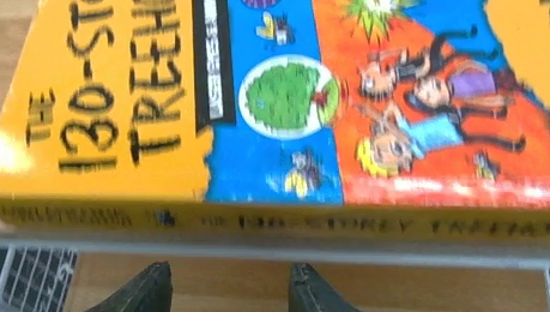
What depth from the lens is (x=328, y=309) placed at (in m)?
0.102

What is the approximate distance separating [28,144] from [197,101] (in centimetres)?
5.0

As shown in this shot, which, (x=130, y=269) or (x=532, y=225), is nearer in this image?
(x=532, y=225)

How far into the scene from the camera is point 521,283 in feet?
0.970

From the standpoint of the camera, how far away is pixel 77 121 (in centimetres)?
15.0

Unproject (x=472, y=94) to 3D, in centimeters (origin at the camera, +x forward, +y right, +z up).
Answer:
(14.5, 5.3, 1.6)

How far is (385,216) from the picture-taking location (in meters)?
0.134

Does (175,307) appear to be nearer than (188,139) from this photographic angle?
No

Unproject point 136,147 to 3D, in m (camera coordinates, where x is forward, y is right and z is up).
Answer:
(0.144, -0.039, 0.002)

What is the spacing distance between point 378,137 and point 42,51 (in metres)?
0.107

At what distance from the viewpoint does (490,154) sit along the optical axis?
135mm

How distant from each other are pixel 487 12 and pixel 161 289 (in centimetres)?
12.3

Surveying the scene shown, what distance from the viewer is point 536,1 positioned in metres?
0.159

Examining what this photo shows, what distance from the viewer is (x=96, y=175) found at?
14.0 cm

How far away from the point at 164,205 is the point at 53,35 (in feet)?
0.238

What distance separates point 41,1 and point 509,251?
166 millimetres

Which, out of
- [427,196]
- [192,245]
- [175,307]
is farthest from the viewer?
[175,307]

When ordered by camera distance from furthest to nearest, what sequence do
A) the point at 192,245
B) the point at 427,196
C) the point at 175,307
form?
the point at 175,307
the point at 192,245
the point at 427,196

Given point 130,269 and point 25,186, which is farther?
point 130,269

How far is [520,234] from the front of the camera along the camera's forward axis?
0.449ft

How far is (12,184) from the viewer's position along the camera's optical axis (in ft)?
0.461

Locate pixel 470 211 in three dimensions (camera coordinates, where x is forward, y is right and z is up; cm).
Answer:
(13.0, 4.8, -1.4)

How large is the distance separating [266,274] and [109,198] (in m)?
0.193
